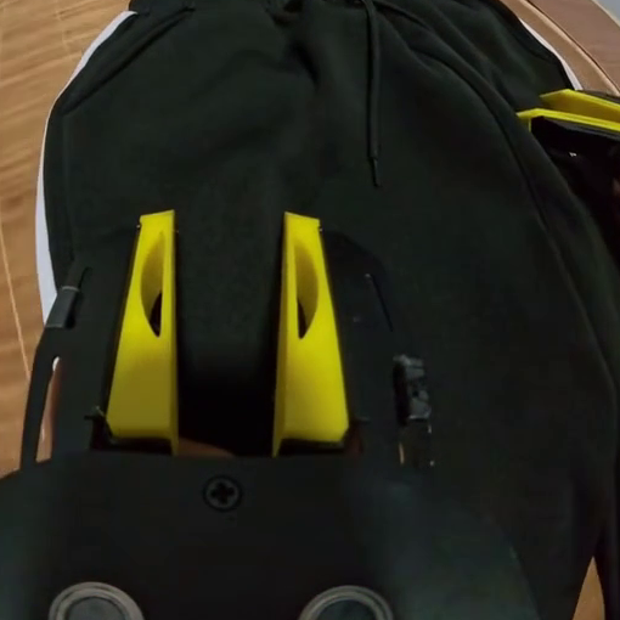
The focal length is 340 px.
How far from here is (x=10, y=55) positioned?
0.186 metres

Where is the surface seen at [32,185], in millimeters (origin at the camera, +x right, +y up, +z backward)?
(-186, 77, -169)

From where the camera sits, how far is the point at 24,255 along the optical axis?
0.160 m

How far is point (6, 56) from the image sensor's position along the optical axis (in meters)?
0.185

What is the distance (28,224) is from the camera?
0.164 metres

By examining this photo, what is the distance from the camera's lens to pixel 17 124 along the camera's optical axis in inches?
6.85

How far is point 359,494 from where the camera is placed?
0.058 metres

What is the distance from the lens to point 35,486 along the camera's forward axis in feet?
0.144

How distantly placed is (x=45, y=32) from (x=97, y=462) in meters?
0.419

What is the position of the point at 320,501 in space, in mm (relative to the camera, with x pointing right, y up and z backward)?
(3, -33, -56)

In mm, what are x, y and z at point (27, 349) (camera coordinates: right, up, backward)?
(-154, -32, -151)

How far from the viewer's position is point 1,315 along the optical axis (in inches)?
5.90

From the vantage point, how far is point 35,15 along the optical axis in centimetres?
20.5
